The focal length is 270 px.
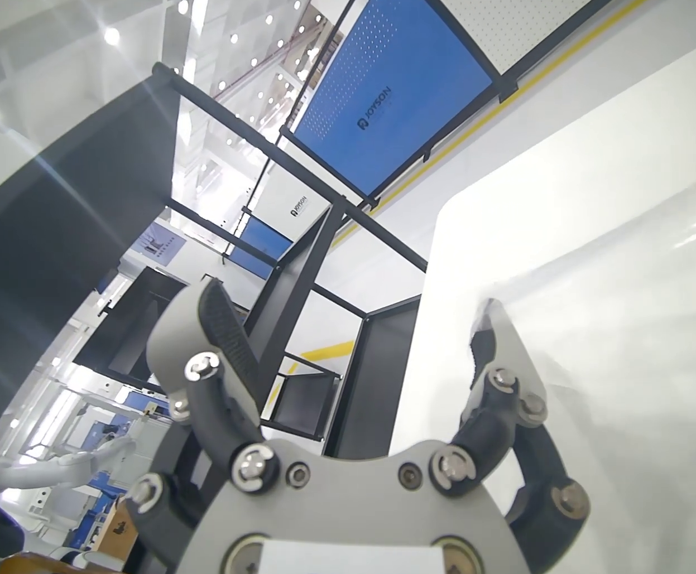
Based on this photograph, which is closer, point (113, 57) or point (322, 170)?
point (322, 170)

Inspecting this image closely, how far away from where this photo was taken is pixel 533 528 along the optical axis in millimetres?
59

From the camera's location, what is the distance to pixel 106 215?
0.45 metres

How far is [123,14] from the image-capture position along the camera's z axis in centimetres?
276.8

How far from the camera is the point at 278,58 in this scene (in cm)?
418.1

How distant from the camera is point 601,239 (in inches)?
7.15

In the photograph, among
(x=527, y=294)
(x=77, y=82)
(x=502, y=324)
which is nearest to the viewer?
(x=502, y=324)

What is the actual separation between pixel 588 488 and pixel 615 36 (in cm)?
207.2

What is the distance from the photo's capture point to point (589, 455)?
13.1cm

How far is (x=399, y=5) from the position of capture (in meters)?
1.50

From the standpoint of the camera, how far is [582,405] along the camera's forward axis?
0.15m

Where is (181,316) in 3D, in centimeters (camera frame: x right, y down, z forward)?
(-5.3, 0.9, 8.4)

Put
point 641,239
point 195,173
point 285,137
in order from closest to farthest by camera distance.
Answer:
point 641,239, point 285,137, point 195,173

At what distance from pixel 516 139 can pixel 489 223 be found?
60.92 inches

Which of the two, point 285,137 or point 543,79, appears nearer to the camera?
point 543,79

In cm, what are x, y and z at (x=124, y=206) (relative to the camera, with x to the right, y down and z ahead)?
(-41.3, -14.9, 48.1)

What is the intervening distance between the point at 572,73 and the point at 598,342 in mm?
1910

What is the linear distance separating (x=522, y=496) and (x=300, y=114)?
2683 mm

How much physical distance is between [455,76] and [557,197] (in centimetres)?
208.2

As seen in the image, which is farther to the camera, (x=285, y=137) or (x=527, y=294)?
(x=285, y=137)

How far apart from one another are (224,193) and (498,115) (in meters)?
4.28

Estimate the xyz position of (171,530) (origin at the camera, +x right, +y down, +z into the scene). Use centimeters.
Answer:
(-4.2, 5.7, 5.9)

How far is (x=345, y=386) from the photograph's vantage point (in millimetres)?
777
